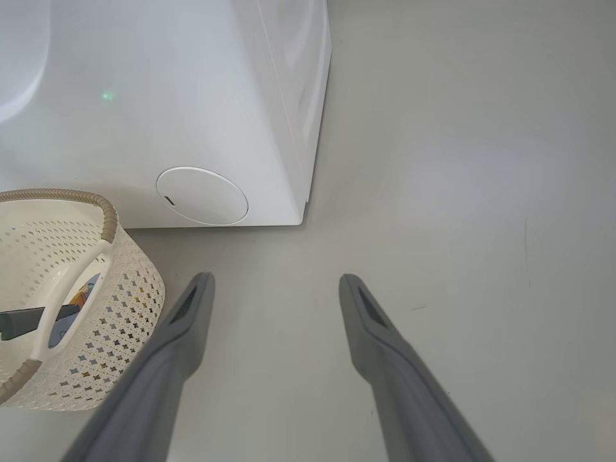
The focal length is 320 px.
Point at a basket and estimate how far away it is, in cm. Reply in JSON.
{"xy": [54, 239], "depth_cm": 48.0}
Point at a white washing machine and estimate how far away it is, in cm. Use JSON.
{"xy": [140, 101], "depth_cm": 26.6}
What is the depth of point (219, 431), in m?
0.311
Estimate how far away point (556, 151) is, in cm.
36.2
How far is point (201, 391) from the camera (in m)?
0.338
